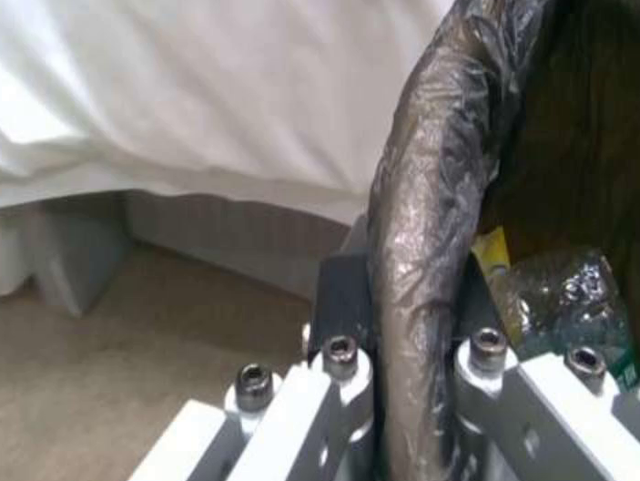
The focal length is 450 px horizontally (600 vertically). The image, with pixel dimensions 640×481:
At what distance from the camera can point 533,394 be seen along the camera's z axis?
0.080 meters

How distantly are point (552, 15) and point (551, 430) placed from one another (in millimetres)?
102

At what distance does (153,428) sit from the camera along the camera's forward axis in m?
0.464

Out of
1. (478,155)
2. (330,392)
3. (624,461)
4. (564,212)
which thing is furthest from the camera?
(564,212)

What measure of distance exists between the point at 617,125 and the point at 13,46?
0.434m

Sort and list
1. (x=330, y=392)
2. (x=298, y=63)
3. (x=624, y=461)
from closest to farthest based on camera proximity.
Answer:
1. (x=624, y=461)
2. (x=330, y=392)
3. (x=298, y=63)

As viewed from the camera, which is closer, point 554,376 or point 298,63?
point 554,376

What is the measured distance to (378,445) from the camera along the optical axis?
0.333 ft

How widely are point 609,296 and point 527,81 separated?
0.289 feet

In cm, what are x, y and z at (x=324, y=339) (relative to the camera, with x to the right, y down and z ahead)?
(0.1, 1.8, 10.6)

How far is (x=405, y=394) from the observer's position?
0.318 feet

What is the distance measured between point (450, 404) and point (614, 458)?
1.41 inches

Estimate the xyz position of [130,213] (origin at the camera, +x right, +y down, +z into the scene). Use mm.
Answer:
(-253, -27, 615)

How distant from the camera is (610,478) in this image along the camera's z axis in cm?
6.4

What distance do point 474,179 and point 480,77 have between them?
0.023 meters

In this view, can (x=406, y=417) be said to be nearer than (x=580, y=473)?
No

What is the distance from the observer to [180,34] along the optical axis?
1.120ft

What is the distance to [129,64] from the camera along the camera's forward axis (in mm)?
359

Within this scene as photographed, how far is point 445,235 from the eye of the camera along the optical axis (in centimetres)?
10.7

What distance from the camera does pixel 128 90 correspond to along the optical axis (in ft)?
1.208

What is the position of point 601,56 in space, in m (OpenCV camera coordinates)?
(0.101, -0.049, 0.150)

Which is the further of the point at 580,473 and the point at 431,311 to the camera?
the point at 431,311

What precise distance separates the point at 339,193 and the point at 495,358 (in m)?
0.279
